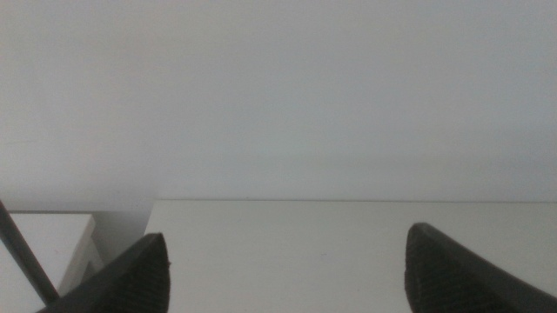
Find the distance between the spot at pixel 117,117 and the camera. Report lengths in cm. Answer: The depth at the spot at pixel 117,117 is 59.6cm.
how far is the spot at pixel 191,121 from the spot at pixel 194,42 in real life
Report lengths in cm. Answer: The estimated distance from the spot at pixel 191,121 to the spot at pixel 194,42 is 12.1cm.
In this picture, how far from the camera is the spot at pixel 170,96, in cm? Answer: The camera is separated from the spot at pixel 170,96 by 57.8cm.
Give me the depth of the spot at pixel 194,42. Report lengths in cm. Answer: The depth at the spot at pixel 194,42 is 53.7cm.
